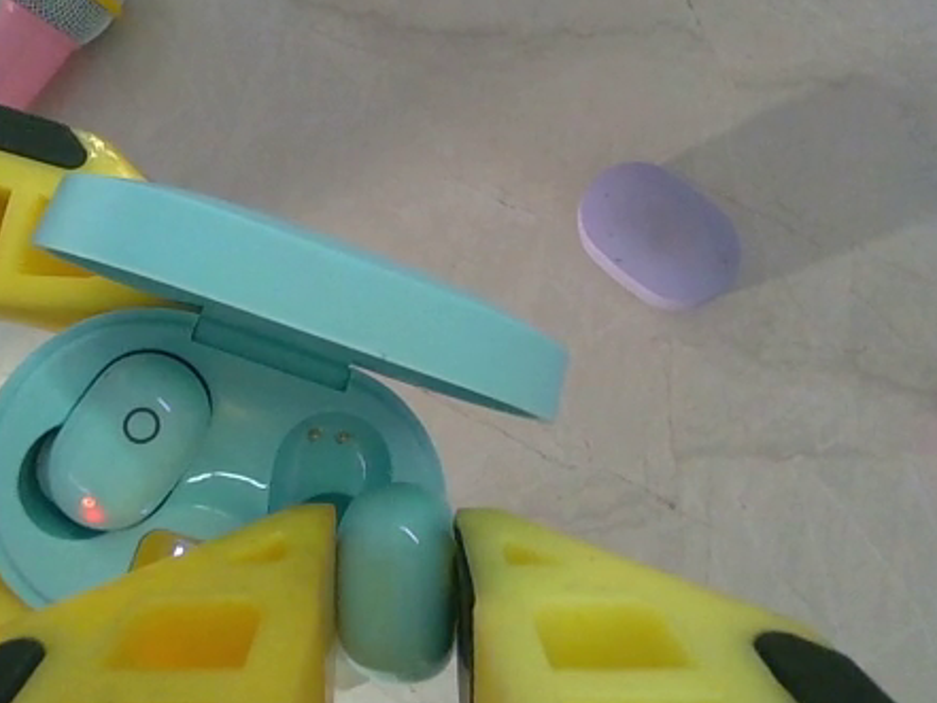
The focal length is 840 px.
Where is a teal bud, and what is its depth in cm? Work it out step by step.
Location: (396, 599)
Opposite edges: (395, 485), (395, 676)
Size in the image = 676 - 485 = 191 px
True size ≈ 1.9 cm
Distance = focal length × true size / size in the image = 840 × 1.9 / 191 = 8.4 cm
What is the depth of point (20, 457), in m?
0.096
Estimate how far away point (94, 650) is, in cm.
6.3
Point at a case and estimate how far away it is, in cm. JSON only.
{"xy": [13, 517], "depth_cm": 9.6}
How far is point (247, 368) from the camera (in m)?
0.104
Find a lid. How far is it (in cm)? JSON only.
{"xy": [298, 292], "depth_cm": 7.3}
